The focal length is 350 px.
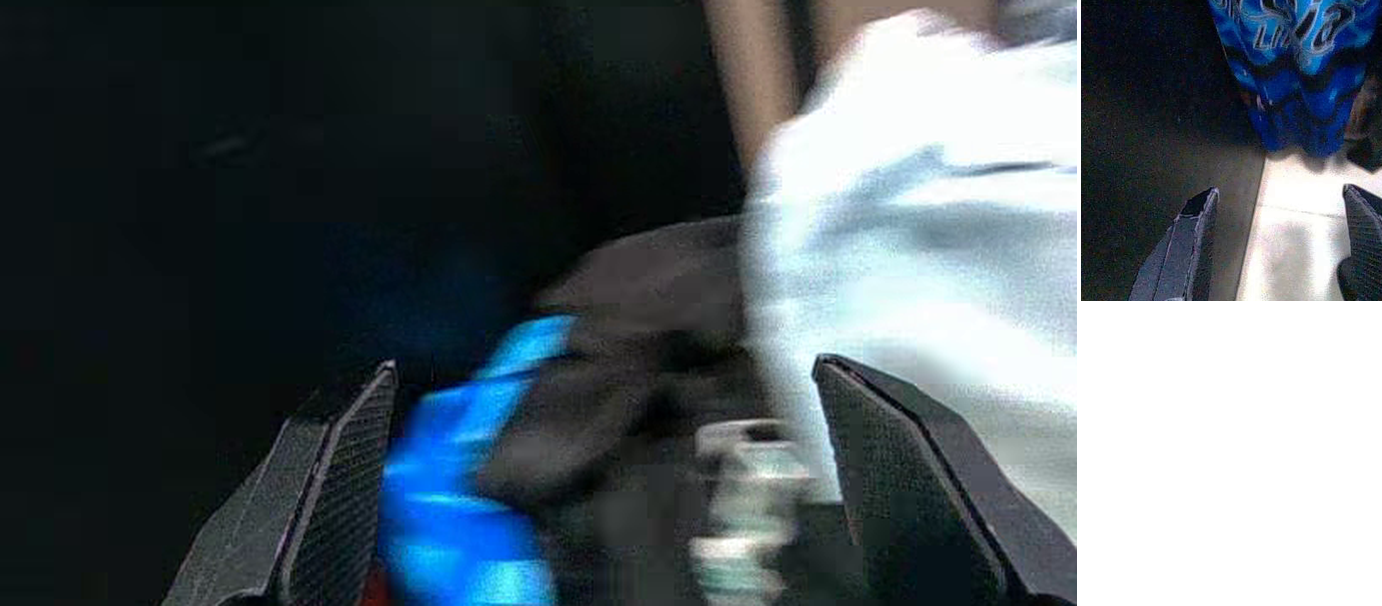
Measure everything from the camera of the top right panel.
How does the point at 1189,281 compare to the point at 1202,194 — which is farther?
the point at 1202,194

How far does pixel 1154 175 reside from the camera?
0.319 meters

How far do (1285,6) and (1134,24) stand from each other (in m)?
0.154

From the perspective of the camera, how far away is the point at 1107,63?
238 mm

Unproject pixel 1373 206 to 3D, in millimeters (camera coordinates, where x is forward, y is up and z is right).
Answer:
(92, -15, 38)

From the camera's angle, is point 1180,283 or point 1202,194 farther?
point 1202,194

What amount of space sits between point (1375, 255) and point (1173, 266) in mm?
49

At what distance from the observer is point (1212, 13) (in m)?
0.382

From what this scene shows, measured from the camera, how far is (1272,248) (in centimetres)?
69.6

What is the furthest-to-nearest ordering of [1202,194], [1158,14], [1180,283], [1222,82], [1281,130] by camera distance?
[1281,130] → [1222,82] → [1158,14] → [1202,194] → [1180,283]

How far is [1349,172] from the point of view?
70.3 cm

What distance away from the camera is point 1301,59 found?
391mm

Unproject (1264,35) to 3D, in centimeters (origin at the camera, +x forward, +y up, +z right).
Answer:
(38.6, 12.7, 3.6)

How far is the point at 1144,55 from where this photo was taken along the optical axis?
0.912 feet

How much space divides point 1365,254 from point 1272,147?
0.565 meters

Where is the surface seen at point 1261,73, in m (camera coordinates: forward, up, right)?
(0.449, 0.099, 0.039)

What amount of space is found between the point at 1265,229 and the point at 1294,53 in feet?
1.357

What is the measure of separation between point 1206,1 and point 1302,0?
4.15 inches

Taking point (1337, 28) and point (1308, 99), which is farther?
point (1308, 99)

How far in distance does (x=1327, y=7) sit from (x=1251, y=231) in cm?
49.4

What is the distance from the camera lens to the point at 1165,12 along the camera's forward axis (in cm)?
29.8

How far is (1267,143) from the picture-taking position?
649 millimetres

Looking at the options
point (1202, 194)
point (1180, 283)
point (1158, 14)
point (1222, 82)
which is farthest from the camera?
point (1222, 82)
